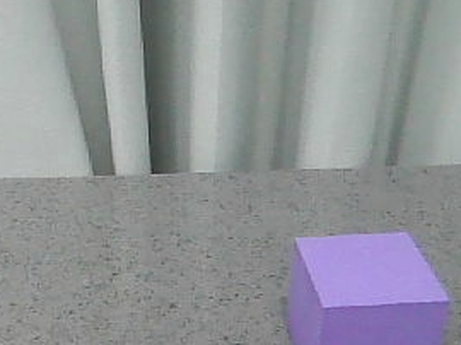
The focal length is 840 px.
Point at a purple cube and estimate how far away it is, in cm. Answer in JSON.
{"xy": [369, 304], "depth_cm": 39.2}
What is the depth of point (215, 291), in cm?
50.3
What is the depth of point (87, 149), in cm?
63.2
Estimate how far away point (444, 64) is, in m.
0.612
